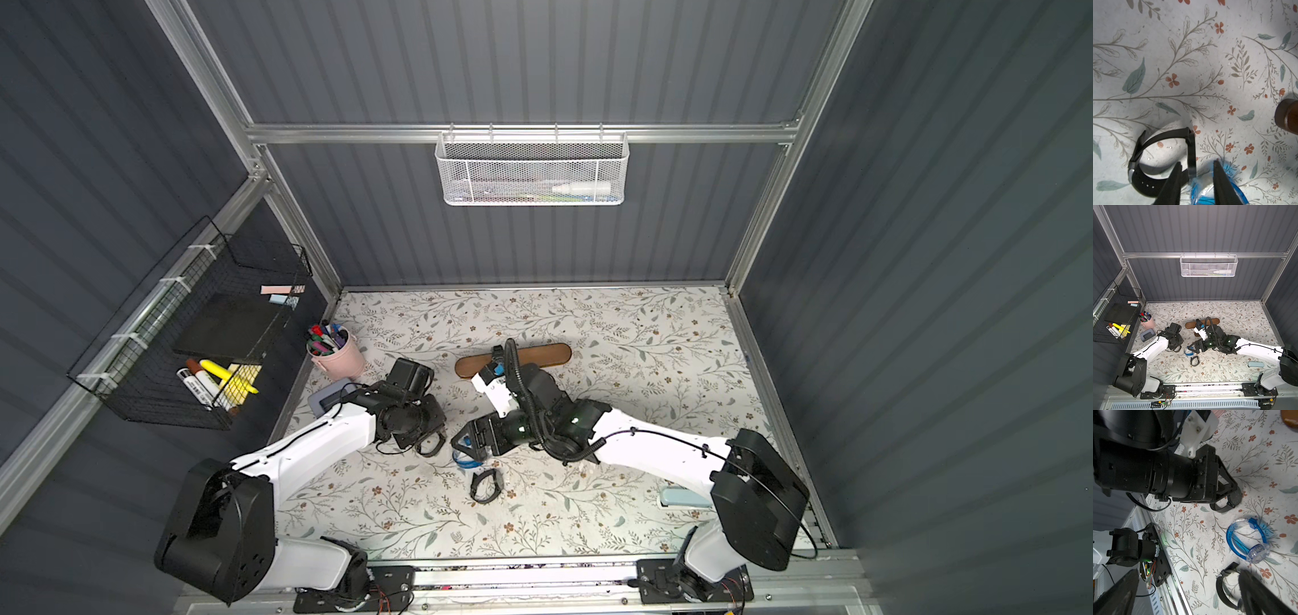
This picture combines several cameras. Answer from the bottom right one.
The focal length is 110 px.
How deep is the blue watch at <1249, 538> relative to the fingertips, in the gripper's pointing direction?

11.9 centimetres

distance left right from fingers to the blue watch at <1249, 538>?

11.6 centimetres right

